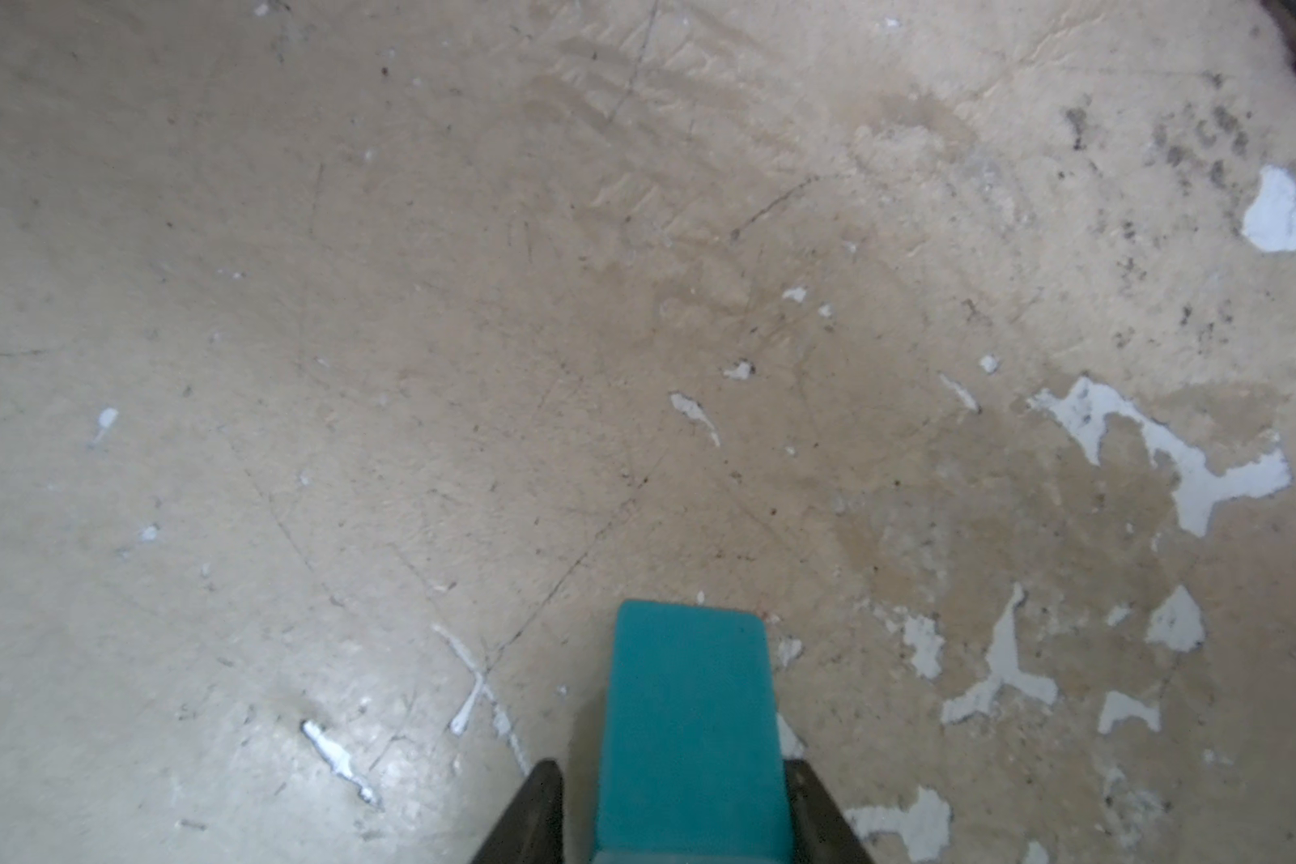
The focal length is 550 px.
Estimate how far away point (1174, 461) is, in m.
0.13
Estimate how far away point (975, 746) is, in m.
0.12
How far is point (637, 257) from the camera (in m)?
0.11
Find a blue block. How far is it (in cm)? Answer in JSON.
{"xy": [694, 841], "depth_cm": 8.0}
